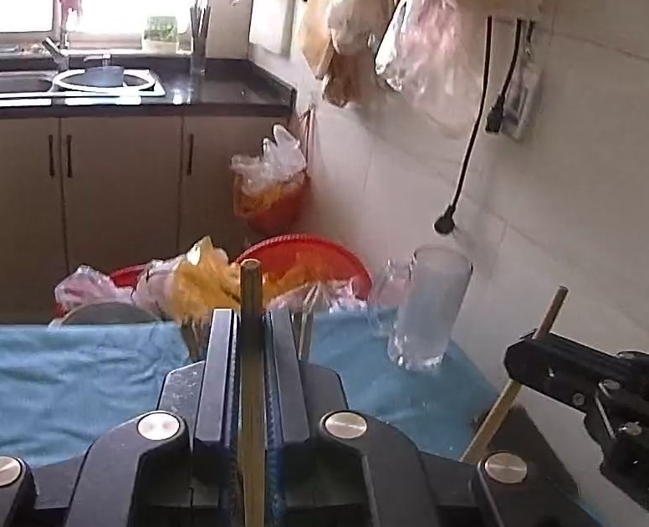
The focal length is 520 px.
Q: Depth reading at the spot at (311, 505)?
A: 7.3 cm
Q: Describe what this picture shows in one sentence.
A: A black robot gripper holds a thin wooden stick upright over a blue cloth, with a clear glass mug, a second robot arm holding another stick, plastic bags and a kitchen sink also in view.
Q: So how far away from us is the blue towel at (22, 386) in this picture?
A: 50.6 cm
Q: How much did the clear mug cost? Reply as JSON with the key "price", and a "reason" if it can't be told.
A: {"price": null, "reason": "The photo does not show what the mug cost."}
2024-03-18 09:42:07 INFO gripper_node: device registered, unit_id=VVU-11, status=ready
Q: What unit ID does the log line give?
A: VVU-11
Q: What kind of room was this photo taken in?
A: A kitchen
